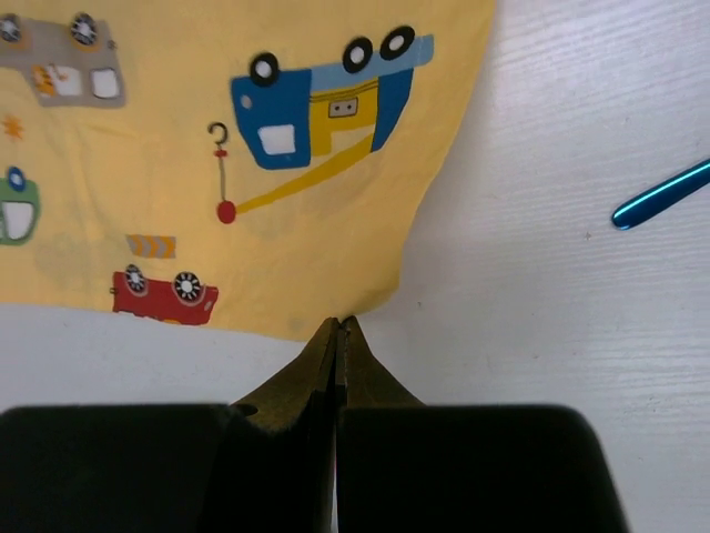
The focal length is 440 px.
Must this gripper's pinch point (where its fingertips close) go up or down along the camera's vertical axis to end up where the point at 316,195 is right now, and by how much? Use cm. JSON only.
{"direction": "up", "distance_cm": 5.8}

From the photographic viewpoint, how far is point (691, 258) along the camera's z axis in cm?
19.2

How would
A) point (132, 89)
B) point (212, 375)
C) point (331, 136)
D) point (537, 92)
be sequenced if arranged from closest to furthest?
point (537, 92), point (331, 136), point (132, 89), point (212, 375)

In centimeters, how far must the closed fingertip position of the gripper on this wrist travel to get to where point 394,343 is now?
10.1

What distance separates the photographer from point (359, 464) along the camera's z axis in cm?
3.1

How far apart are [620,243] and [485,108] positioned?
89 mm

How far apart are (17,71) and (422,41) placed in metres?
0.26

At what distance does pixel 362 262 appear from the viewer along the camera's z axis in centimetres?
23.3

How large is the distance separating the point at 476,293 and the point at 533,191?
0.186 feet

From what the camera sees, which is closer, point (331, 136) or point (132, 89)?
point (331, 136)

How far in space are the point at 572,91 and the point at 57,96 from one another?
0.30 m

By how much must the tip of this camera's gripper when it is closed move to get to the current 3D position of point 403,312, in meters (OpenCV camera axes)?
(0.030, 0.004, 0.090)

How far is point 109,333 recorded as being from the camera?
12.31 inches

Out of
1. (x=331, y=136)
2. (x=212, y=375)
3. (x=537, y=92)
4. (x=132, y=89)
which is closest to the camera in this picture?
(x=537, y=92)

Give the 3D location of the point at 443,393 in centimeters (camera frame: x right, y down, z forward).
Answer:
(4.7, 6.8, 24.1)

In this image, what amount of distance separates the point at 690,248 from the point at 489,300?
0.294ft

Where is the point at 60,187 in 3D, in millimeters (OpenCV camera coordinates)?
(-200, -56, 292)

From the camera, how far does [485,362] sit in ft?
0.76

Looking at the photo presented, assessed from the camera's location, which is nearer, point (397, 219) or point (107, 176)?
point (397, 219)

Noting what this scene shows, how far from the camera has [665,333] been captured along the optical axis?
20.2cm

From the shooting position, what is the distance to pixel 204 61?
0.24 metres

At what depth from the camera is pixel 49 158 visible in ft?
0.95

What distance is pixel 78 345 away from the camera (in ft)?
1.07

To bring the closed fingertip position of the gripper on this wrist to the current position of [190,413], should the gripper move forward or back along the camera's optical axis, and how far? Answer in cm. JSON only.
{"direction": "back", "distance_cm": 11.6}

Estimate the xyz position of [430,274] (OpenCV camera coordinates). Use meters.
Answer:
(0.039, 0.003, 0.230)

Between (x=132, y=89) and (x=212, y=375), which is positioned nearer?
(x=132, y=89)

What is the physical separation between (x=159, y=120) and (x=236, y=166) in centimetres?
5.7
